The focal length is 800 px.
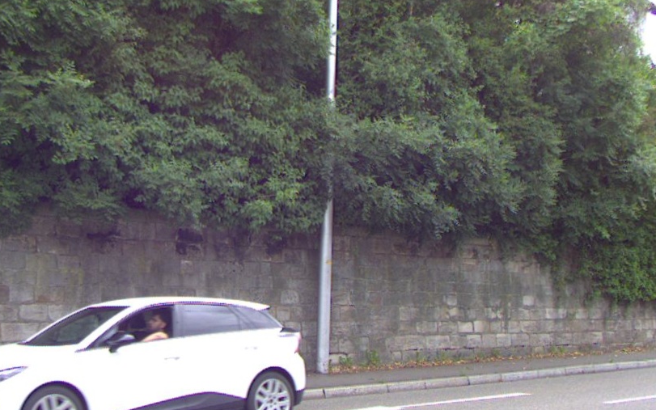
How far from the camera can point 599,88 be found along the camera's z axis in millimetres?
18682

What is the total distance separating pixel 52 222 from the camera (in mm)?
11374

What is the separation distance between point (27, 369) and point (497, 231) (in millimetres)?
12898

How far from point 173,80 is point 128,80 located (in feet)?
2.50

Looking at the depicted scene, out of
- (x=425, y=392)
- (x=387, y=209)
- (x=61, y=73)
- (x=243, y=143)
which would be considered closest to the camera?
(x=61, y=73)

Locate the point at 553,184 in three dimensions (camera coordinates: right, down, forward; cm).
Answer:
(490, -39, 1936)

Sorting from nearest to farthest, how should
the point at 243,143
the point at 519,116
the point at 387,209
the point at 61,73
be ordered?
1. the point at 61,73
2. the point at 243,143
3. the point at 387,209
4. the point at 519,116

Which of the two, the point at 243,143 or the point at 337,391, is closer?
the point at 337,391

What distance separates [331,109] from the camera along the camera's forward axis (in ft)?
46.2

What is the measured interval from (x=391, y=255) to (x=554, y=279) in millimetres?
5567

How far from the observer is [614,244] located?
21410 millimetres

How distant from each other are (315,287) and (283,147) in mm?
2455

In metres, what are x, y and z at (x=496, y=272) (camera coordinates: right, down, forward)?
(3.59, 1.46, 18.56)

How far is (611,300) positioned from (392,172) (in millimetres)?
9526

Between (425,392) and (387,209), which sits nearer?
(425,392)

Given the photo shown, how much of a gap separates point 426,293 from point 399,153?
3.25 meters

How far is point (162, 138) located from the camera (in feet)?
38.0

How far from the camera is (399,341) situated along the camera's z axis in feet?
52.5

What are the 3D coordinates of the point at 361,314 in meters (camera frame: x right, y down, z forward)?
(0.60, 2.01, 15.40)

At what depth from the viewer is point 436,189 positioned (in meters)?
15.8

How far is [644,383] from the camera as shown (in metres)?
13.0

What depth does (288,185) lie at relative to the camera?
1251cm

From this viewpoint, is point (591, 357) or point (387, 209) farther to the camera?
point (591, 357)
